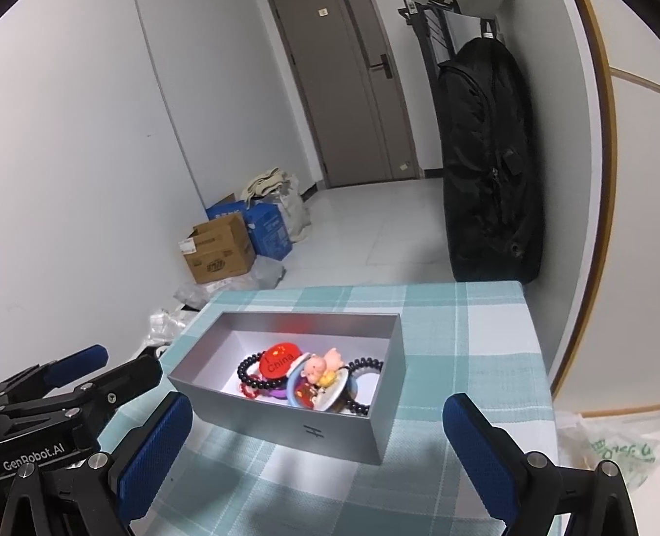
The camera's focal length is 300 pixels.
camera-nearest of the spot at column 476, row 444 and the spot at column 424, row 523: the spot at column 476, row 444
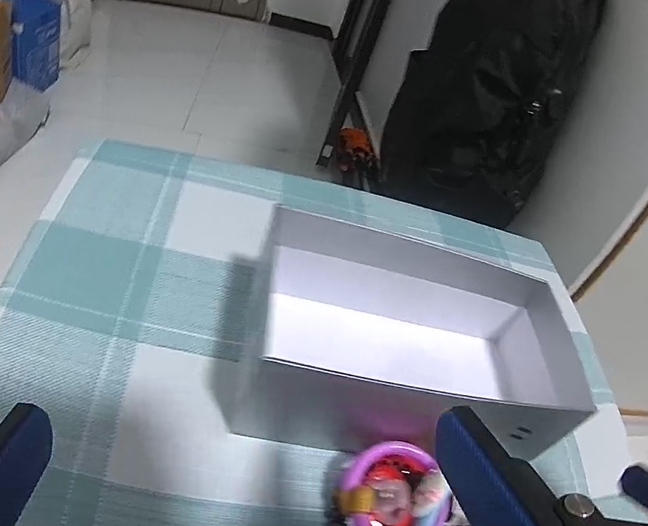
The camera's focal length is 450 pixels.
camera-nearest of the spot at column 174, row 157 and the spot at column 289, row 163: the spot at column 174, row 157
